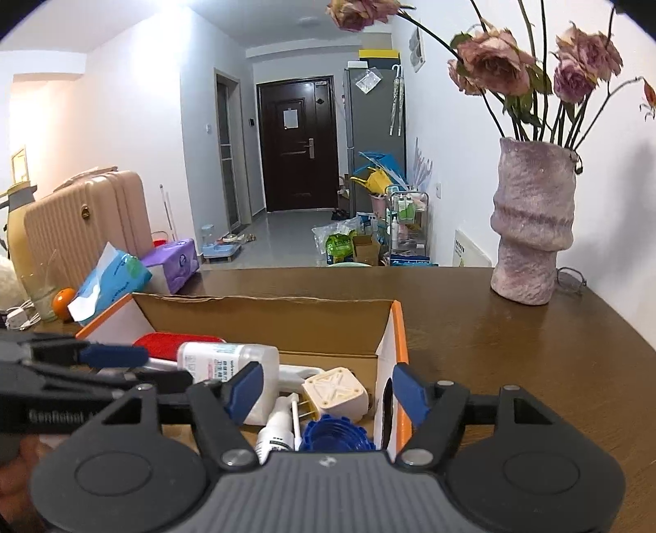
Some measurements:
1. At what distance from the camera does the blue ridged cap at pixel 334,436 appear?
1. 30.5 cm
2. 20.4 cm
2
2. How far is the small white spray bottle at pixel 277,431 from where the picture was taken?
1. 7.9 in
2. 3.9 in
1
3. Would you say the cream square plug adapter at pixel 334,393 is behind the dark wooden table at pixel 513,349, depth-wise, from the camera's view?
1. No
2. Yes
1
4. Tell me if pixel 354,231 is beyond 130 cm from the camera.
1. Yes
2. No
1
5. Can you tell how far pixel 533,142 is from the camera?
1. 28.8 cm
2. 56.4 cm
1
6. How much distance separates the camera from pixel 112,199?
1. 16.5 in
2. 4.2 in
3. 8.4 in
1
